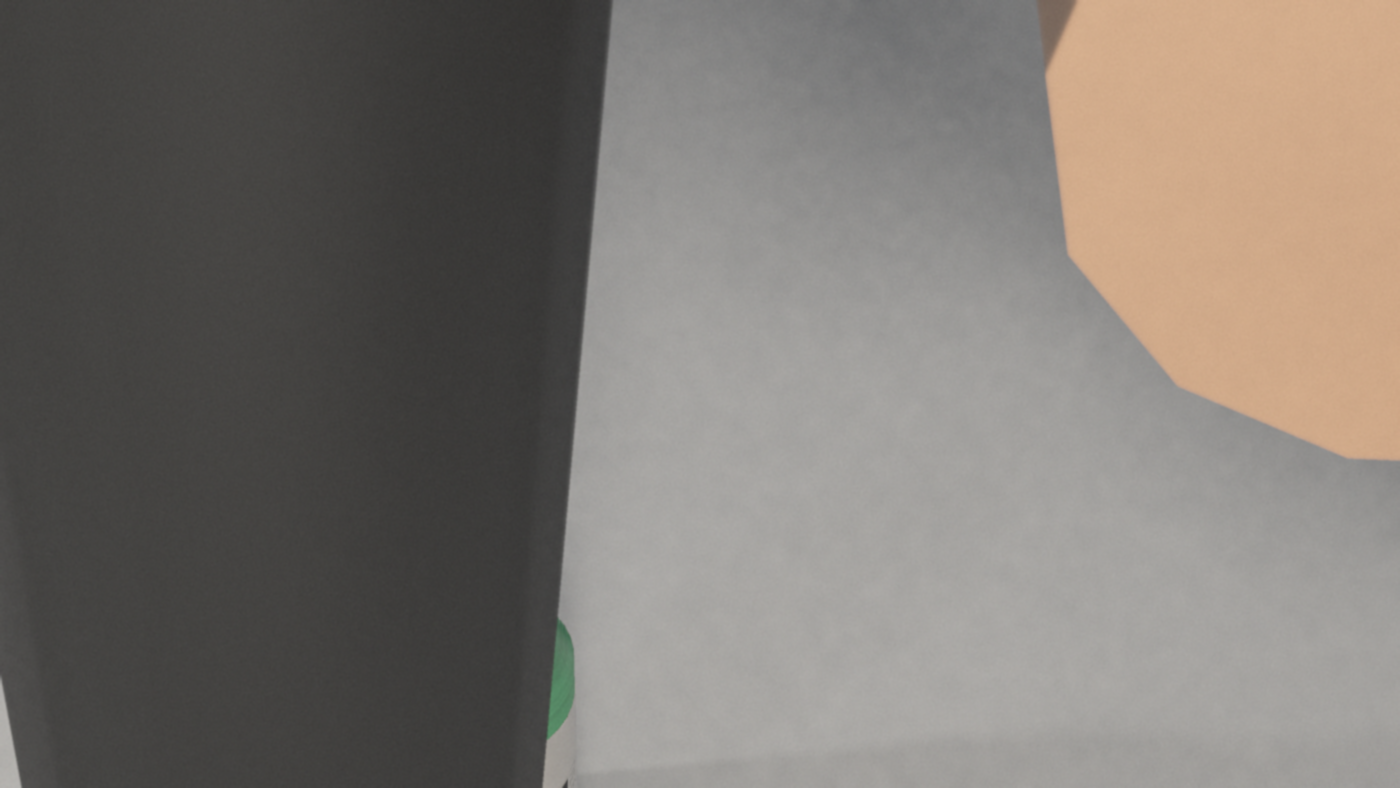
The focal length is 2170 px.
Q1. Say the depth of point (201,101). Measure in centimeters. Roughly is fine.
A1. 21 cm

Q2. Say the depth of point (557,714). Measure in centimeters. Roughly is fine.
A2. 59 cm

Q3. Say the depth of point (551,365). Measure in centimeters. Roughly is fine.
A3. 27 cm

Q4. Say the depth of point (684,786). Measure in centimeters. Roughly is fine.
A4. 68 cm

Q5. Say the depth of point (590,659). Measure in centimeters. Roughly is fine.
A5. 71 cm

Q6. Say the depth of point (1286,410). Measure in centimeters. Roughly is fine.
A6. 25 cm

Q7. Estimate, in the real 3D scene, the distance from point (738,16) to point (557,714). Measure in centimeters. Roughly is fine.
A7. 48 cm

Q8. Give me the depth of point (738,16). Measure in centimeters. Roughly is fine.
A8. 99 cm

